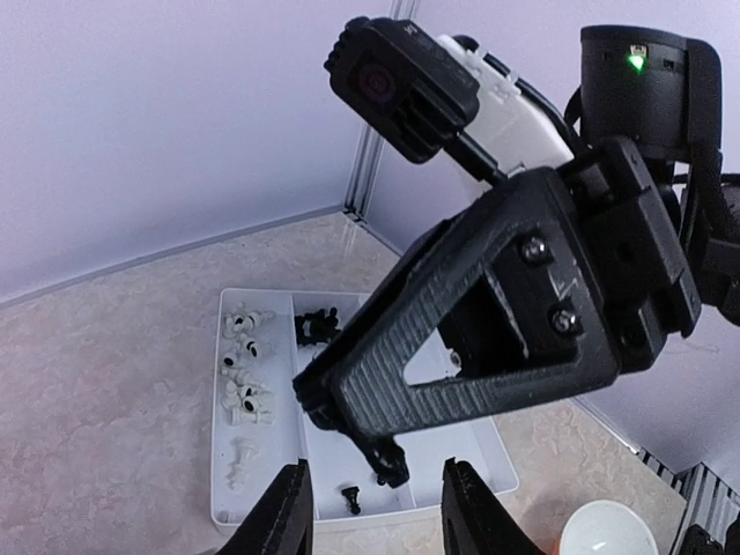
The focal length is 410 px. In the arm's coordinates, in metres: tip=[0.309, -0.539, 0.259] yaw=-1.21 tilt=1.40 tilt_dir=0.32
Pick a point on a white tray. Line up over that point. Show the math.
White tray: pixel (221, 464)
Where the gripper would land: (376, 480)
Offset right in the picture ≈ -0.081 m
Offset up in the picture ≈ 0.115 m
Picture right, in the arm's axes = (cos(yaw), sin(yaw)) = (cos(-1.21), sin(-1.21)) = (0.353, -0.936)
Picture up, in the arm's axes = (-sin(yaw), cos(yaw)) = (0.936, 0.353)
Move = offset right × picture right + offset up × picture up = -0.081 × (0.353, -0.936) + 0.115 × (0.936, 0.353) = (0.079, 0.116) m
Target = tip + move = (0.309, -0.539) + (0.079, 0.116) = (0.388, -0.423) m
Distance to move = √(0.079² + 0.116²) = 0.140 m
Lined up to begin with (within 0.02 m)? 0.140 ≥ 0.02, so no
